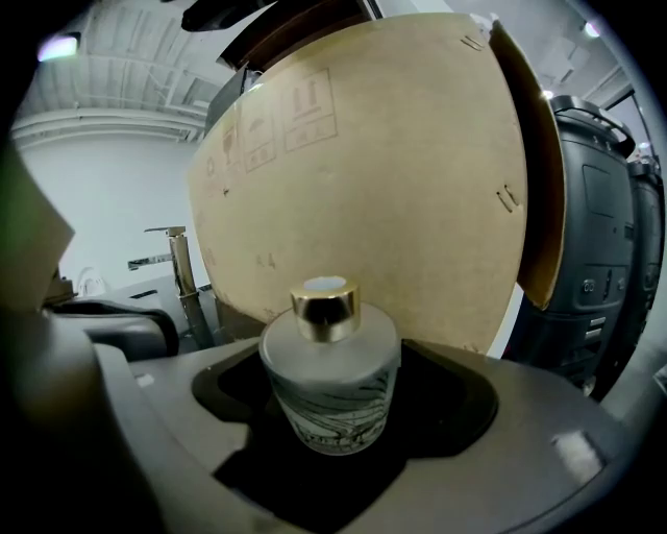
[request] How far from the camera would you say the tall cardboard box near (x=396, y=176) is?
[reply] I'd say 9.1 centimeters.
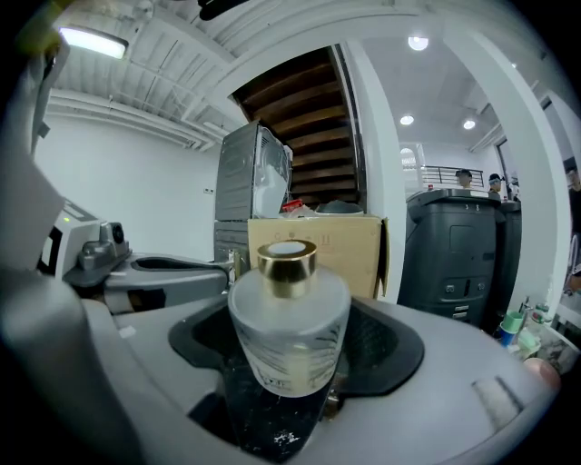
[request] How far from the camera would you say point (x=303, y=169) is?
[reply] I'd say 216.7 centimeters.
